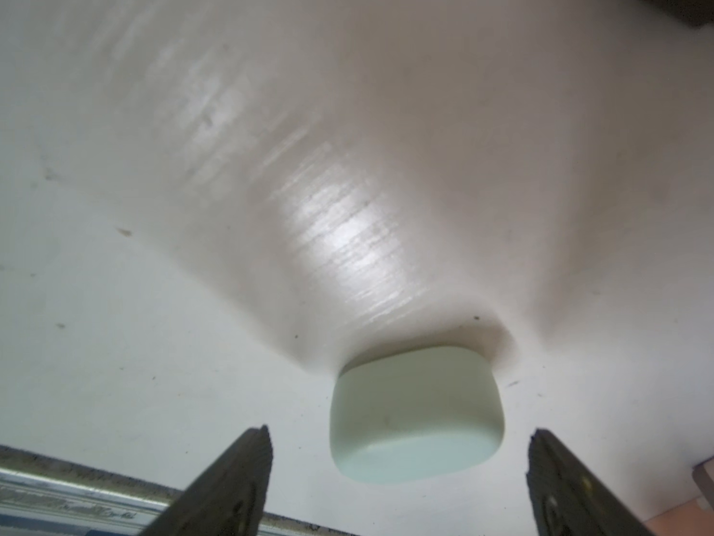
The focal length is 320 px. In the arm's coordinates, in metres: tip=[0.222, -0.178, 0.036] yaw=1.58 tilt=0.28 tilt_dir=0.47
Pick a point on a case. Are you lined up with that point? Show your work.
Case: at (416, 415)
Going straight down, the gripper lands at: (399, 445)
Gap right in the picture ≈ 0.006 m
Gap up in the picture ≈ 0.007 m
Picture right, in the arm's axes = (cos(yaw), sin(yaw)) = (cos(1.58), sin(1.58)) = (-0.009, 1.000)
Picture up, in the arm's axes = (-sin(yaw), cos(yaw)) = (-1.000, -0.009)
Move = gap right × picture right + gap up × picture up = 0.006 × (-0.009, 1.000) + 0.007 × (-1.000, -0.009) = (-0.007, 0.006) m
New position = tip + move = (0.222, -0.178) + (-0.007, 0.006) = (0.215, -0.172) m
Distance to move = √((-0.007)² + 0.006²) = 0.009 m
Lined up (within 0.02 m)? 0.009 < 0.02, so yes
